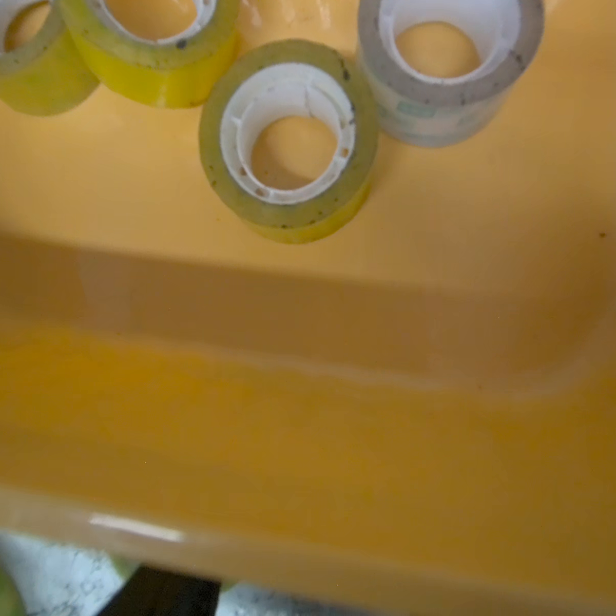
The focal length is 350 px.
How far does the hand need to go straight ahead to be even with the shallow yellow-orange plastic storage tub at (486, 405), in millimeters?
Approximately 13 millimeters.
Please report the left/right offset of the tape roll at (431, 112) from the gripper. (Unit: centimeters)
3.0 centimeters right.
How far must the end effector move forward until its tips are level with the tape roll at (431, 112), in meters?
Approximately 0.042 meters.
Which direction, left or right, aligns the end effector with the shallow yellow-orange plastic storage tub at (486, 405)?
Right.
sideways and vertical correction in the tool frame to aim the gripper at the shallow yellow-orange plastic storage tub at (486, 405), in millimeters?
47 millimeters right, then 20 millimeters up.
